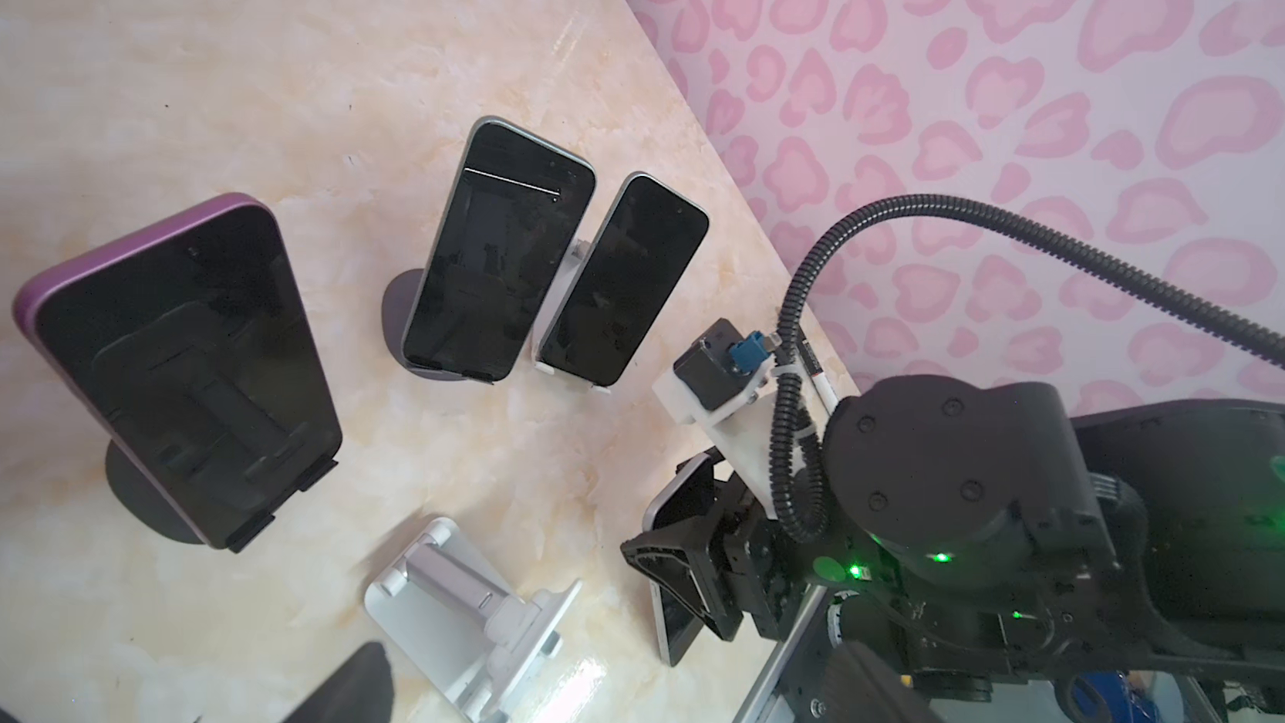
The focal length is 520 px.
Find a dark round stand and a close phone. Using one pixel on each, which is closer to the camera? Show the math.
Dark round stand: pixel (146, 509), depth ≈ 25.6 cm
Close phone: pixel (166, 323), depth ≈ 16.3 cm
Comparison: 16.3 < 25.6
Closer to the camera: close phone
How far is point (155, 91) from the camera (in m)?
0.326
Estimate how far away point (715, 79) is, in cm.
70.8
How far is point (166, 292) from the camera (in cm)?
15.8
